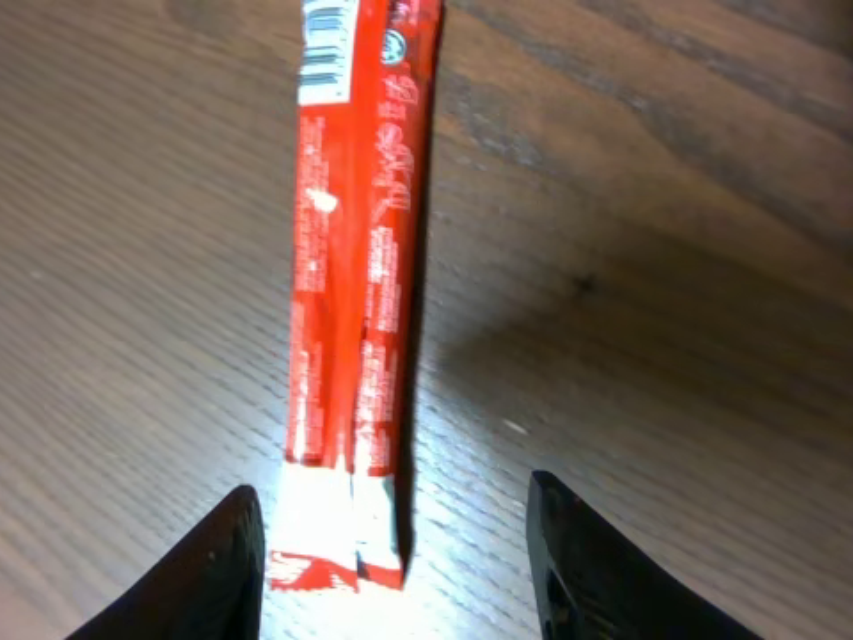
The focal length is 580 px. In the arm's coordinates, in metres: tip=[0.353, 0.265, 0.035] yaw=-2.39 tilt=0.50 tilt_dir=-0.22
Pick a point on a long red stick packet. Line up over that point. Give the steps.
Long red stick packet: pixel (368, 36)
Where the gripper would land: (436, 460)
Gap right in the image ≈ -0.013 m
Gap up in the image ≈ 0.096 m
Image right, in the arm's axes = (cos(yaw), sin(yaw)) = (cos(-2.39), sin(-2.39)) = (-0.731, -0.683)
Image up, in the arm's axes = (-sin(yaw), cos(yaw)) = (0.683, -0.731)
Move = gap right * image right + gap up * image up = -0.013 * (-0.731, -0.683) + 0.096 * (0.683, -0.731) = (0.075, -0.061) m
Goal = tip + move = (0.353, 0.265) + (0.075, -0.061) = (0.428, 0.204) m
Length of the move = sqrt(0.075^2 + (-0.061)^2) = 0.097 m
Lined up before moving (within 0.02 m)? 0.097 >= 0.02, so no
